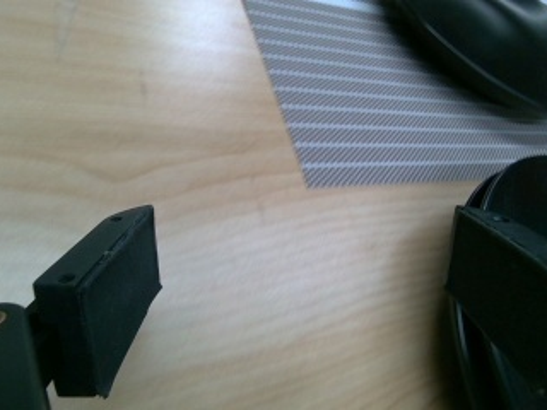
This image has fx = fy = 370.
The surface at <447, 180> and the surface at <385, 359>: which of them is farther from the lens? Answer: The surface at <447, 180>
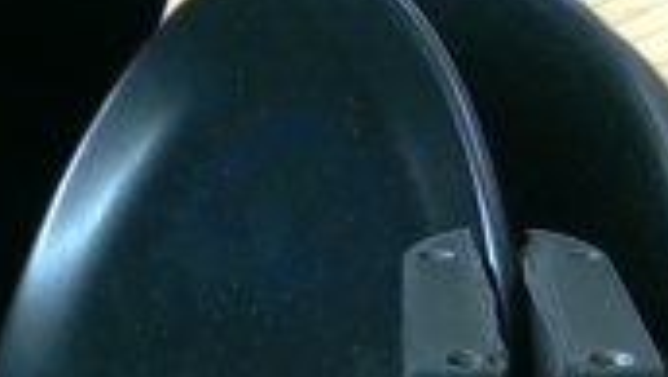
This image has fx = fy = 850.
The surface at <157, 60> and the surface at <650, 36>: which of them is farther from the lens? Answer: The surface at <157, 60>
